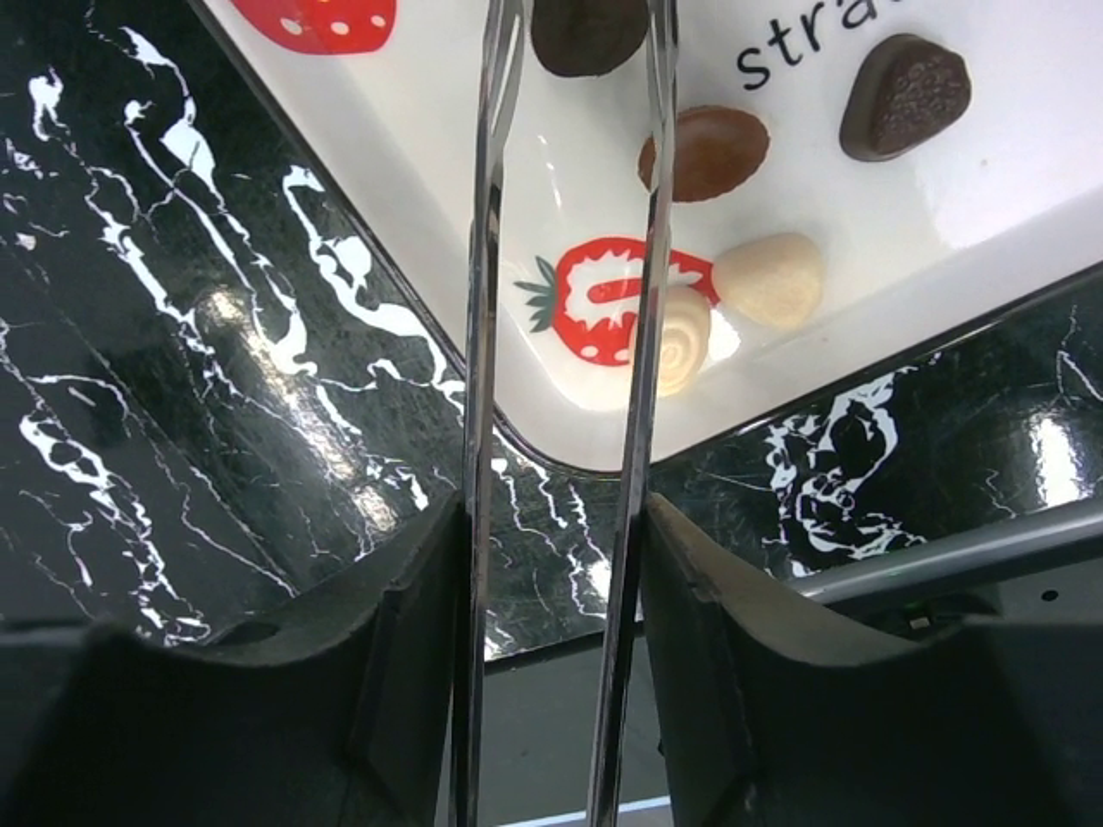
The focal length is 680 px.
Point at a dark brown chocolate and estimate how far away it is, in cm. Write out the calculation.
Location: (583, 38)
Opposite edges: (533, 38), (643, 38)
Span in pixels = 643 - 533 = 110 px
Actual span ≈ 3.0 cm
Depth = focal length · actual span / span in pixels = 680 · 3.0 / 110 = 18.5 cm
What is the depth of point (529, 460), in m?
0.274
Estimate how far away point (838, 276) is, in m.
0.218
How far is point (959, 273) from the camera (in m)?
0.212
